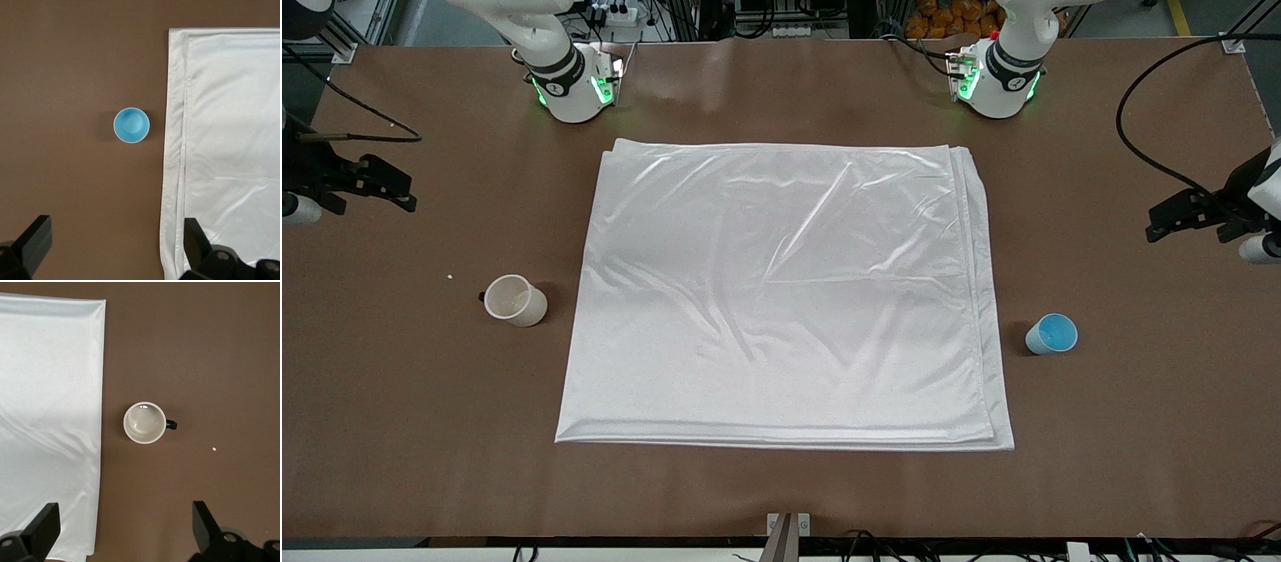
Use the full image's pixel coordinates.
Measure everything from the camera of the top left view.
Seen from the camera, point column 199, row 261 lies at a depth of 0.116 m.
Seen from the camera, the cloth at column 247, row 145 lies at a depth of 0.575 m.
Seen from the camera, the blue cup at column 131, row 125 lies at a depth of 0.565 m.
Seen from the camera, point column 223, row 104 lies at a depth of 0.560 m.
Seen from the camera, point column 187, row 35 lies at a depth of 0.533 m.
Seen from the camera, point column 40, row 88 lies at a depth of 0.550 m.
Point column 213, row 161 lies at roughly 0.579 m from the camera.
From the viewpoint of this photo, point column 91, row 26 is 0.533 m away.
